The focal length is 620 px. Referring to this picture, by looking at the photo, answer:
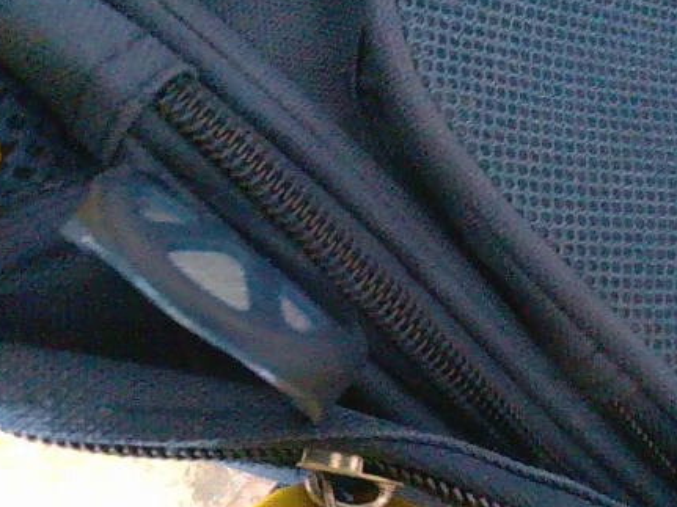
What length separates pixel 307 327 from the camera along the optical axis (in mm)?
72

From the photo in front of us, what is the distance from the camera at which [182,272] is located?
0.066 metres

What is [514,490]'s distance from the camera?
7.4cm

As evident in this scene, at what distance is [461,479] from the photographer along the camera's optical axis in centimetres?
7.1

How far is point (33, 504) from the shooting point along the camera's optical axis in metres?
0.162

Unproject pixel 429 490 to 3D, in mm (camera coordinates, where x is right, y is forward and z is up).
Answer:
(11, 72, -28)

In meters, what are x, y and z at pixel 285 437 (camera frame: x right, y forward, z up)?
(-0.006, 0.072, -0.022)

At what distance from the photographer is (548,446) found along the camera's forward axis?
0.312 feet

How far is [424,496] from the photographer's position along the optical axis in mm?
74

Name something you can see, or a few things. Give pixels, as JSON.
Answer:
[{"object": "partly open zipper", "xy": [297, 245]}]

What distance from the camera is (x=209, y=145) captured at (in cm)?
8.1
